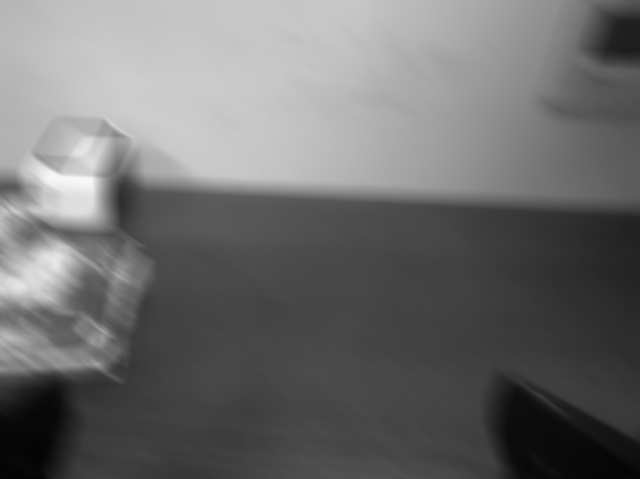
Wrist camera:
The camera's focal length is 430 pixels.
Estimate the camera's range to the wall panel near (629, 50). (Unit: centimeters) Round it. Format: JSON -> {"estimate_cm": 57}
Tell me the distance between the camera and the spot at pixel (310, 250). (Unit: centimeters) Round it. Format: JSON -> {"estimate_cm": 49}
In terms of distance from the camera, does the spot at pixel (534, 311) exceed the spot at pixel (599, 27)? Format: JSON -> {"estimate": false}
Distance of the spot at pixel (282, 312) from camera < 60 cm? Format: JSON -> {"estimate": true}
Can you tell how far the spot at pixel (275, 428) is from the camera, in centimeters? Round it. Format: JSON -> {"estimate_cm": 28}
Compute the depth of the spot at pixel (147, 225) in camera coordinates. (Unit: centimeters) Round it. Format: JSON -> {"estimate_cm": 50}
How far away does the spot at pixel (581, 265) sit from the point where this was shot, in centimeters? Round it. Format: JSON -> {"estimate_cm": 51}
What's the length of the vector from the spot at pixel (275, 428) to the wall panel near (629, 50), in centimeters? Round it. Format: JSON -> {"estimate_cm": 61}
